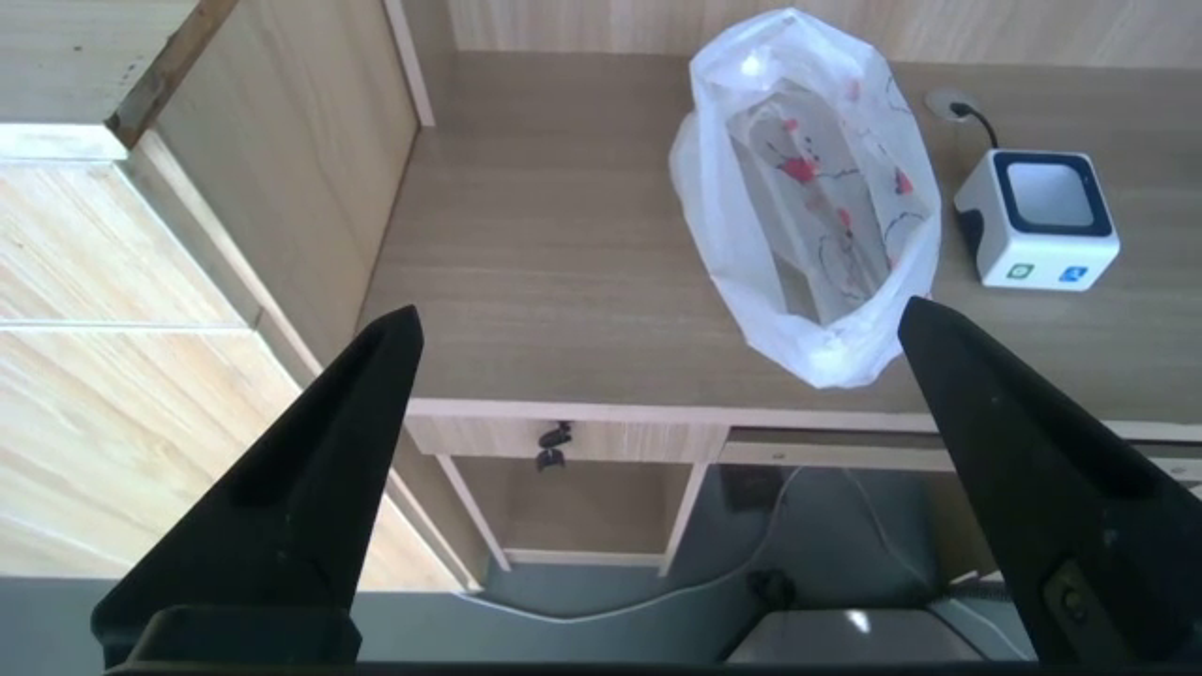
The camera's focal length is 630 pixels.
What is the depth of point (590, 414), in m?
0.49
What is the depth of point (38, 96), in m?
0.27
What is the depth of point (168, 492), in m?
0.65
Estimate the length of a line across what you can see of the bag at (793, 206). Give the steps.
Real size ≈ 19.1 cm
Edges: (695, 243), (927, 156)
Apparent size = √((927 - 695)² + (243 - 156)²) = 248 px
